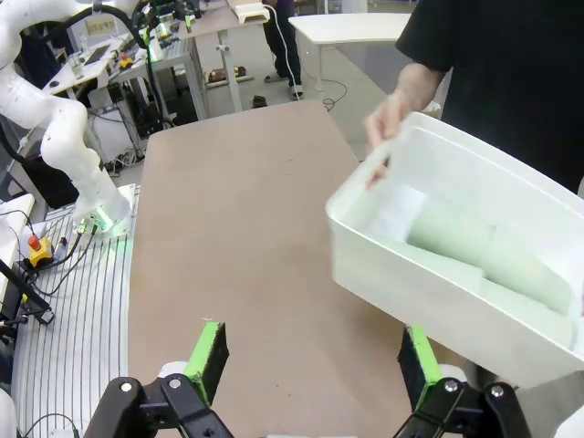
the spot at pixel <136, 149> z-depth	238.3 cm
the spot at pixel <232, 20> z-depth	193.0 cm
the spot at pixel <223, 141> camera depth	96.2 cm
the spot at pixel <93, 308> rearward offset from the spot at pixel <52, 139>	13.2 cm
estimated depth of the spot at pixel <151, 317>	60.5 cm
the spot at pixel <88, 287> z distance from camera	81.6 cm
